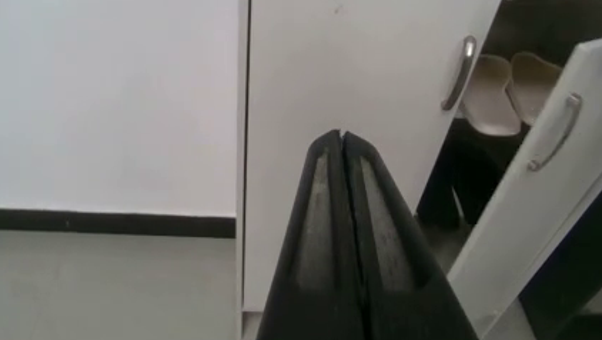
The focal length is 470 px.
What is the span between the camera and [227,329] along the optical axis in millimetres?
941

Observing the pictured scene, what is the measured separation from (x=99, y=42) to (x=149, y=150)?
0.232 metres

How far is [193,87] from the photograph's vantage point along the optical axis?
2.654ft

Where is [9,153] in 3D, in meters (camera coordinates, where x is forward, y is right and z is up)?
(0.900, -0.563, 0.032)

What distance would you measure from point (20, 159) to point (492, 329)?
3.373 ft

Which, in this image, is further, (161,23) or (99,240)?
(99,240)

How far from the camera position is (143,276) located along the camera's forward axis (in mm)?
997

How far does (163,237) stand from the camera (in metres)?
1.060

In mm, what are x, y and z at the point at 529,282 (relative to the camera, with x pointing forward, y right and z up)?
(1004, 493, -241)

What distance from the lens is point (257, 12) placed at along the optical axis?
0.415 meters

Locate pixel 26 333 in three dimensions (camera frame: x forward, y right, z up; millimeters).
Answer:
(898, -528, -313)

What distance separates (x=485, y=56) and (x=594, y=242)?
44.1 cm

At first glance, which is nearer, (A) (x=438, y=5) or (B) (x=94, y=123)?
(A) (x=438, y=5)

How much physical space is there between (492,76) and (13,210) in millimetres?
975

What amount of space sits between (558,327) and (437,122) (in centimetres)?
64.3

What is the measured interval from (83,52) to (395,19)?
1.798 feet

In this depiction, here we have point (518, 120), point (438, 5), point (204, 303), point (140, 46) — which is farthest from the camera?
point (204, 303)

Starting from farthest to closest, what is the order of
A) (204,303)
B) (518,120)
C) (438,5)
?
(204,303)
(518,120)
(438,5)

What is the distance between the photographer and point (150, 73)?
30.96 inches

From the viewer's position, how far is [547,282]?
3.139 feet

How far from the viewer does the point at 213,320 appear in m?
0.949

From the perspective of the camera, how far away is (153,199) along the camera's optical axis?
3.272 ft

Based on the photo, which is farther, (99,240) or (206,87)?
(99,240)
